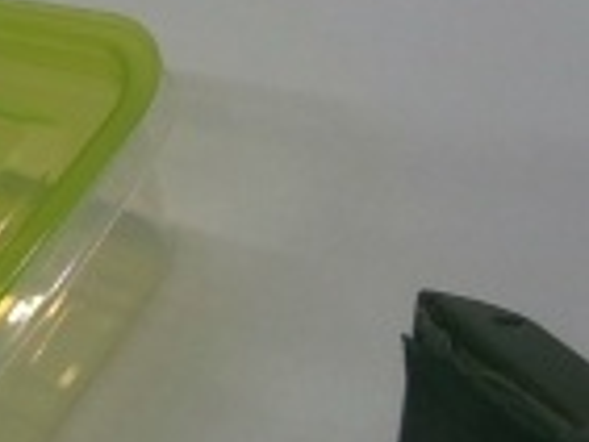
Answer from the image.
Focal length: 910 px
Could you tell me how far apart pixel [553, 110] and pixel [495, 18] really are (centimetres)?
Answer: 3.2 centimetres
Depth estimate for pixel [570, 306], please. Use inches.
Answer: 6.8 inches
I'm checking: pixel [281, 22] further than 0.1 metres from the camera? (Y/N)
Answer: Y
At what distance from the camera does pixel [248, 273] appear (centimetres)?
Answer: 19.4 centimetres
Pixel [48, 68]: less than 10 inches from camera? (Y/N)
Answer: Y
